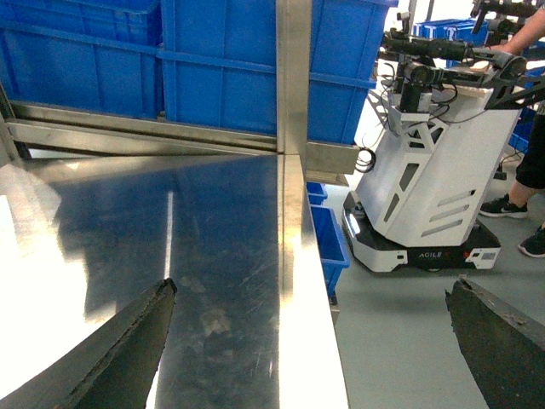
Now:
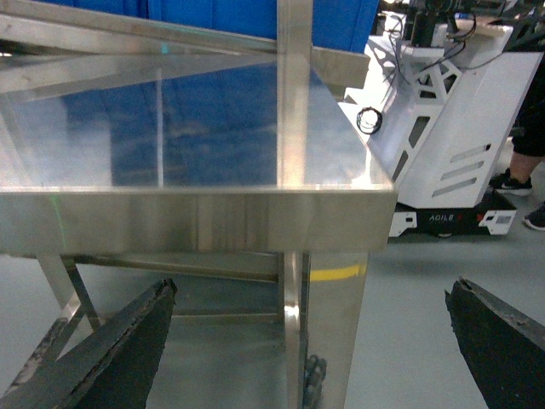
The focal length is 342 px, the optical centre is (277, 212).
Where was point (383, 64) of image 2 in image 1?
[376, 108]
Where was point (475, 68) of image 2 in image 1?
[460, 122]
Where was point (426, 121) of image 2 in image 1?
[415, 167]
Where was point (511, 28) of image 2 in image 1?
[491, 90]
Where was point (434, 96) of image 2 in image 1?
[423, 146]
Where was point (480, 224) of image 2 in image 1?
[467, 260]
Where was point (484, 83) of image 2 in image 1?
[468, 136]
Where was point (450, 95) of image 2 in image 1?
[437, 145]
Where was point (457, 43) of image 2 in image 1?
[442, 106]
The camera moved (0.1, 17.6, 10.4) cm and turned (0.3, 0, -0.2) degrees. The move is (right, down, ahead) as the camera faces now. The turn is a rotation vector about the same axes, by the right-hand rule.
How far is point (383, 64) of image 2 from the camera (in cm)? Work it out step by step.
Match in image 1: (376, 108)
Lens distortion: small
Without the rotation = (376, 108) rotated by (-0.3, 0, 0.2) degrees = (376, 110)
Shift in y = 110 - 64 = 46 px
Pixels from centre = 110 - 212 = -102 px
Depth = (focal length · move down - pixels from centre · move ahead) / shift = (342 · 17.6 - (-102) · 10.4) / 46 = (6019.2 - (-1060.8)) / 46 = 7080 / 46 = 153.9 cm
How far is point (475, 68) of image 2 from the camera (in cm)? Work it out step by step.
Match in image 1: (460, 122)
Lens distortion: small
Without the rotation = (460, 122) rotated by (-0.3, 0, 0.2) degrees = (460, 125)
Shift in y = 125 - 68 = 57 px
Pixels from centre = 125 - 212 = -87 px
Depth = (focal length · move down - pixels from centre · move ahead) / shift = (342 · 17.6 - (-87) · 10.4) / 57 = (6019.2 - (-904.8)) / 57 = 6924 / 57 = 121.5 cm
